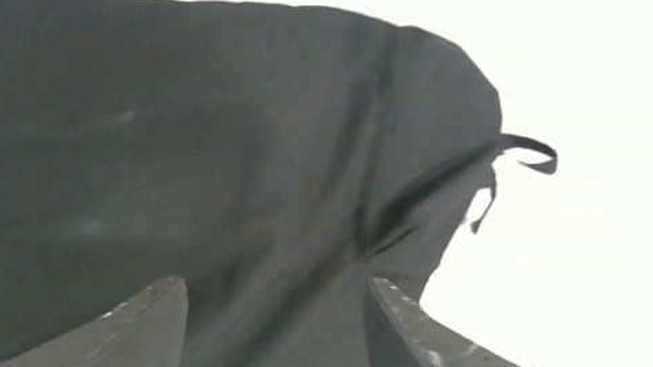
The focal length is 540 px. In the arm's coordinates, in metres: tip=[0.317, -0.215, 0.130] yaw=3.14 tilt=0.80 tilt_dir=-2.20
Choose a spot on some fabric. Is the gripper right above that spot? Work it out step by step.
Fabric: at (72, 148)
Spot straight below the gripper: (200, 237)
Gap right in the image ≈ -0.041 m
Gap up in the image ≈ 0.037 m
Image right, in the arm's axes = (cos(yaw), sin(yaw)) = (cos(3.14), sin(3.14)) = (-1.000, 0.002)
Image up, in the arm's axes = (-sin(yaw), cos(yaw)) = (-0.002, -1.000)
Move = gap right * image right + gap up * image up = -0.041 * (-1.000, 0.002) + 0.037 * (-0.002, -1.000) = (0.041, -0.037) m
Target = tip + move = (0.317, -0.215) + (0.041, -0.037) = (0.358, -0.252) m
Length of the move = sqrt(0.041^2 + (-0.037)^2) = 0.055 m
Lined up (within 0.02 m)? 0.055 >= 0.02, so no
